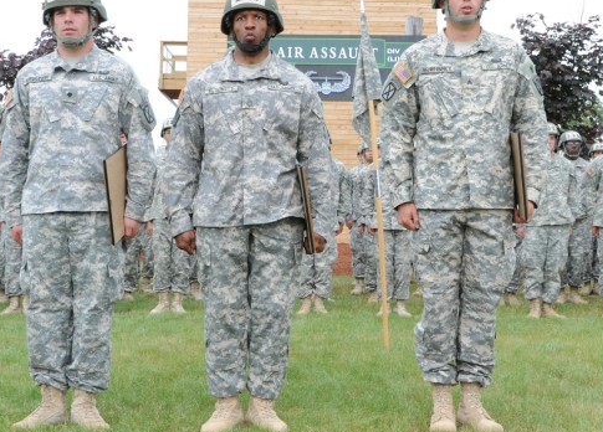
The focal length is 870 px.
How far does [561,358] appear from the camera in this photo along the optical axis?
7624mm

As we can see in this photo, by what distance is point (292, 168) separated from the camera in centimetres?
512

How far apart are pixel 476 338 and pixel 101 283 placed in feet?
7.33

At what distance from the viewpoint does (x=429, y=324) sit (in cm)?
508

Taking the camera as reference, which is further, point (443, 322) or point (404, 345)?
point (404, 345)

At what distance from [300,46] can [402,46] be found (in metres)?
2.33

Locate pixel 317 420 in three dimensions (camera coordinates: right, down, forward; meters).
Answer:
(0.10, 1.23, 5.22)

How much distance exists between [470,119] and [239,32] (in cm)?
144

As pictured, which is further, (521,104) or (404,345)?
(404,345)

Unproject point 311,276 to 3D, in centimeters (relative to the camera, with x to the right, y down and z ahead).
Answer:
(14, 84, 1205)

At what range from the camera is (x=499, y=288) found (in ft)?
16.4

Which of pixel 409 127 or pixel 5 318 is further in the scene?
pixel 5 318

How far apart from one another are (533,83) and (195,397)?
301 cm

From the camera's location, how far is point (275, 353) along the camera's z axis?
5.09 meters

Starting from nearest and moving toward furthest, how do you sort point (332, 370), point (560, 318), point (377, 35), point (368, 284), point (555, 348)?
1. point (332, 370)
2. point (555, 348)
3. point (560, 318)
4. point (368, 284)
5. point (377, 35)

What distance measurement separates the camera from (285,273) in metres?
5.10

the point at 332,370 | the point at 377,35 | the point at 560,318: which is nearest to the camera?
the point at 332,370

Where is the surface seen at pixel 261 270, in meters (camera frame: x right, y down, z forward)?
(-0.23, 0.31, 5.05)

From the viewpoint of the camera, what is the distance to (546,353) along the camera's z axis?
26.0ft

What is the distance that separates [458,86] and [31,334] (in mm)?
2907

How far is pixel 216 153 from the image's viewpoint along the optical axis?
5.04 m

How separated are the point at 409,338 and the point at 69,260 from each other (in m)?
4.64

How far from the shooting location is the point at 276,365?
16.7 ft
